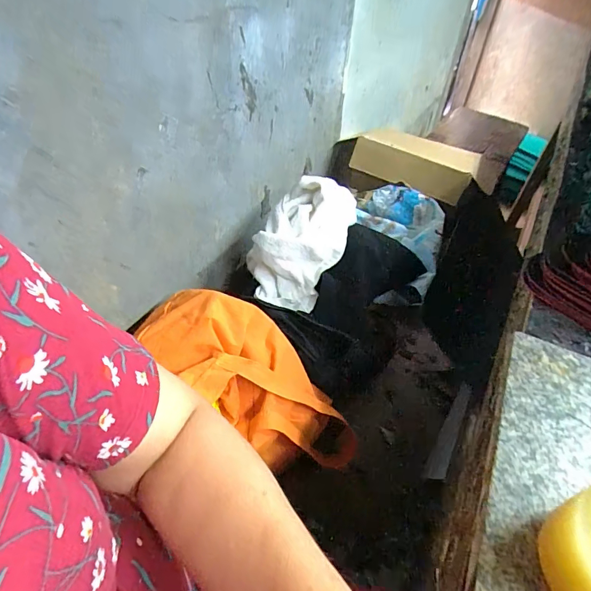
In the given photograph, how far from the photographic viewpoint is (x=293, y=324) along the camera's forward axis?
60.1cm

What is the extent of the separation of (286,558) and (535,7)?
2.893 metres

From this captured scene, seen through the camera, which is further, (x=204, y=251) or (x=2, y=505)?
(x=204, y=251)

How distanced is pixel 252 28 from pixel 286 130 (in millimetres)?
201

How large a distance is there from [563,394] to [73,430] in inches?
13.61

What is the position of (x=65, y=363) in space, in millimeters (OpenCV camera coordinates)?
(-118, 35, 208)

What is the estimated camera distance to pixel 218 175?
0.670m

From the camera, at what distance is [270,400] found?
0.485 metres

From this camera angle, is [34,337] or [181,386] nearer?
[34,337]

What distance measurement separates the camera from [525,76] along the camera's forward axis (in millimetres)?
2137

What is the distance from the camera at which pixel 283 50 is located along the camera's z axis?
68.4 centimetres

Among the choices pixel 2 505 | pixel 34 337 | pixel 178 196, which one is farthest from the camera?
pixel 178 196

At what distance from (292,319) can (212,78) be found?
0.357m

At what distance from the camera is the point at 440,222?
0.791 metres

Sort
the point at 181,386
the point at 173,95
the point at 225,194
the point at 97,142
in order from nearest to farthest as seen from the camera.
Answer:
the point at 181,386, the point at 97,142, the point at 173,95, the point at 225,194

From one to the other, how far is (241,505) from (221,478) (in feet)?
0.072

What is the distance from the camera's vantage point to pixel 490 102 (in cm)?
219.6

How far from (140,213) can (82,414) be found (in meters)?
0.388

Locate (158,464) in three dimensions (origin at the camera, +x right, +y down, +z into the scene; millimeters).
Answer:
(-94, 116, 277)

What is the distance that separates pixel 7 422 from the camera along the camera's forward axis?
7.59 inches

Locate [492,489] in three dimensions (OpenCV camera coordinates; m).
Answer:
(0.130, 0.127, 0.266)

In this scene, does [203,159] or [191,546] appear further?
[203,159]

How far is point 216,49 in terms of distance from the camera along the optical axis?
558 millimetres
